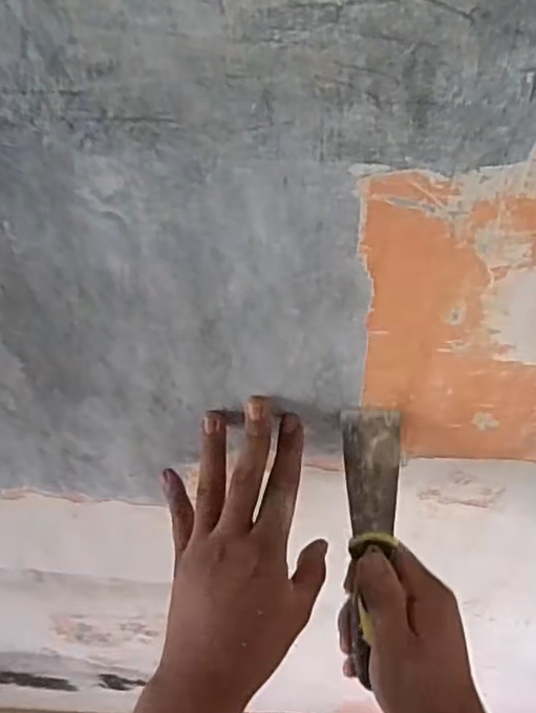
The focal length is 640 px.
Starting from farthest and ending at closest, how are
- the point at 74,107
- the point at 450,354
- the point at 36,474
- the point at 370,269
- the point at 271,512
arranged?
the point at 36,474, the point at 271,512, the point at 450,354, the point at 370,269, the point at 74,107

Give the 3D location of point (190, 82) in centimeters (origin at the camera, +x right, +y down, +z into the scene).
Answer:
(-2.8, -10.0, 23.7)

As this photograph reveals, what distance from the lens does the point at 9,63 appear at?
0.237 m

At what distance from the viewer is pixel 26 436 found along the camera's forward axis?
1.499 ft

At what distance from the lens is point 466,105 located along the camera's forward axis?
0.770ft

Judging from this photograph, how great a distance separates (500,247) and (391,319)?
68 mm

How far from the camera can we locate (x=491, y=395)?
0.380 meters

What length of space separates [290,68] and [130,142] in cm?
7.1

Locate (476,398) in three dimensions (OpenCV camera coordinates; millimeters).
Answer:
(127, 26, 382)

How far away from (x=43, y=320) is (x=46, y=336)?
0.66 inches

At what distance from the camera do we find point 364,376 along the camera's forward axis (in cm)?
37.2

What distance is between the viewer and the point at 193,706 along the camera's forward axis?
35.7 cm

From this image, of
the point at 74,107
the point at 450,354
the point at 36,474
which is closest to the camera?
the point at 74,107

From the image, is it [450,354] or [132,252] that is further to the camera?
[450,354]

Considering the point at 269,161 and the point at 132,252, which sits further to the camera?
the point at 132,252

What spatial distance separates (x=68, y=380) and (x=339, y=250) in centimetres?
19.4

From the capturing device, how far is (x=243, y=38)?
0.223 metres

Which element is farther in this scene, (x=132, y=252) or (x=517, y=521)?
(x=517, y=521)

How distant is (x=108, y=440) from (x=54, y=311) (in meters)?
0.136

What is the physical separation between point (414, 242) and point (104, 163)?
0.456 feet

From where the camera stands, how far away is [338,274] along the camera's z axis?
1.017ft

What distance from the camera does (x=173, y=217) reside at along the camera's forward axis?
290 mm

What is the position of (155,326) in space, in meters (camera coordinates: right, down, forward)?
(-0.061, -0.016, 0.352)
